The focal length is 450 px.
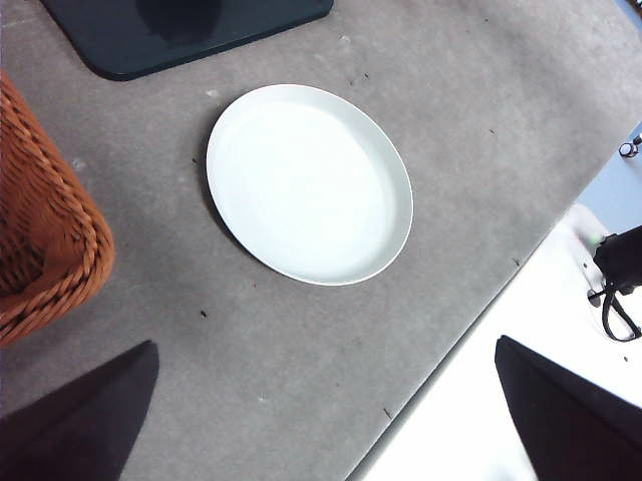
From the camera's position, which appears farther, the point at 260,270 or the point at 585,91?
the point at 585,91

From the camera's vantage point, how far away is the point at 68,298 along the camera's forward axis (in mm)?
237

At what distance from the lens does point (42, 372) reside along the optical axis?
0.891 feet

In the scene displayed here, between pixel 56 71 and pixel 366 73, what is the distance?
0.285 meters

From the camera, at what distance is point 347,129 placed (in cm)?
43.3

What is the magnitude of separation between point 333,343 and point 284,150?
170 millimetres

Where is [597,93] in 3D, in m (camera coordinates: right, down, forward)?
(0.395, -0.217, 0.672)

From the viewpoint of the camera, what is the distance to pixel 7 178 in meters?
0.271

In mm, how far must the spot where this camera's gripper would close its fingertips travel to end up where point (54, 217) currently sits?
212

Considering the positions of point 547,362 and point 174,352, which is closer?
point 547,362

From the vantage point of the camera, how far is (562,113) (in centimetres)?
61.3

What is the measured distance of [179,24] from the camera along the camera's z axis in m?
0.395

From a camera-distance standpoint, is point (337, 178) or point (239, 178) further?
point (337, 178)

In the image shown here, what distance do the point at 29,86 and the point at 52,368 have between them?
0.201 m

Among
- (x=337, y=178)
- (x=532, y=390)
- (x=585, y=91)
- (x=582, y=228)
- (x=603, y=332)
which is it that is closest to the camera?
(x=532, y=390)

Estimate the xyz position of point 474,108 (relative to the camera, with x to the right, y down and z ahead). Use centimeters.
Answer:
(17.2, -15.6, 53.8)

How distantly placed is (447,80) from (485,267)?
230 millimetres

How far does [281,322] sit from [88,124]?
8.00 inches

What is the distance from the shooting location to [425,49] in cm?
53.8

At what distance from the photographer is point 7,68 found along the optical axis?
0.325 m

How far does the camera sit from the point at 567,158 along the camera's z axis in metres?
0.582

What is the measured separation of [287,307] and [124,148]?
0.170m

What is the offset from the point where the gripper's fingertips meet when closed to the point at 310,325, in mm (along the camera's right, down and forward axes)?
(-15, 36, 231)

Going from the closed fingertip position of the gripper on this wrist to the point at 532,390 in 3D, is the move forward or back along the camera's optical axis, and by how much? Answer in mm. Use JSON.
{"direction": "back", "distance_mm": 22}

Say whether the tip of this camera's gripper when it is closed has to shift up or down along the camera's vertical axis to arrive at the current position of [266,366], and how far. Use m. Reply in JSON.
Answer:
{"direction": "down", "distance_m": 0.061}

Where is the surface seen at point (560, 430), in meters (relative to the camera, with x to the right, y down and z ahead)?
(0.047, 0.038, 0.092)

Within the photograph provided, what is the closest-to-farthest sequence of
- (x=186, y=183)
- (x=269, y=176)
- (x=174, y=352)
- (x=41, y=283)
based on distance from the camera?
1. (x=41, y=283)
2. (x=174, y=352)
3. (x=186, y=183)
4. (x=269, y=176)
